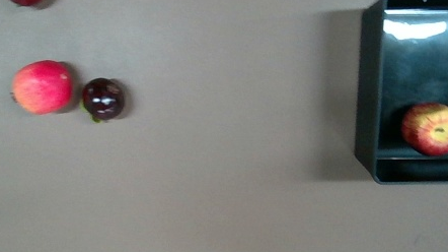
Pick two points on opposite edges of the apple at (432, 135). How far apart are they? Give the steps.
Actual size ≈ 7.2 cm
Edges: (432, 103), (432, 155)
Apparent size = 155 - 103 = 52 px
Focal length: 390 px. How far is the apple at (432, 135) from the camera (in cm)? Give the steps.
Distance = focal length · actual size / apparent size = 390 · 7.2 / 52 = 54.0 cm
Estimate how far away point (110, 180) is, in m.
0.621
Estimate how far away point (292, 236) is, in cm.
62.6
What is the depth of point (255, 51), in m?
0.575
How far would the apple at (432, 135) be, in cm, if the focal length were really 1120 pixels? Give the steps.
Distance = focal length · actual size / apparent size = 1120 · 7.2 / 52 = 155.1 cm
